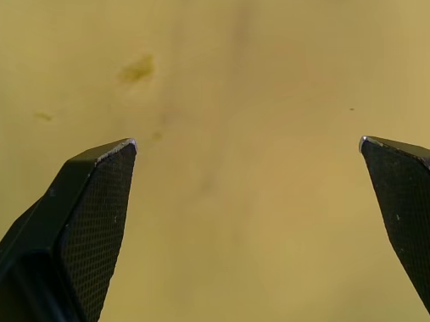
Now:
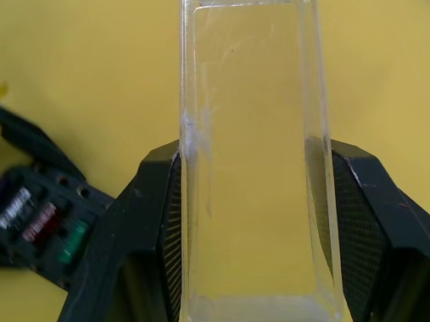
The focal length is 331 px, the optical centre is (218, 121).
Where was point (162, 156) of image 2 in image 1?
on the gripper
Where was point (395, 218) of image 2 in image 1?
on the gripper
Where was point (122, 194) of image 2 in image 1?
on the gripper
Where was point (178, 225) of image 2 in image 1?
on the gripper
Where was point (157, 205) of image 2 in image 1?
on the gripper
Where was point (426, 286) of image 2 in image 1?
on the gripper
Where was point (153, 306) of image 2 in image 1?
on the gripper
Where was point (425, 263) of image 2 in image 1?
on the gripper
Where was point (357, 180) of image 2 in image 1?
on the gripper
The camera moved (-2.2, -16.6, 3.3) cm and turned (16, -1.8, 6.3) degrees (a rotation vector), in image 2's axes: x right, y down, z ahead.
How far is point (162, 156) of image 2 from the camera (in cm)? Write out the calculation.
Same point in image 1: it moves with the camera, so can't triangulate
Depth by eye ≈ 8.0 cm
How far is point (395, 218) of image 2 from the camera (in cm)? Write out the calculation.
Same point in image 1: it moves with the camera, so can't triangulate
Depth by eye ≈ 6.1 cm
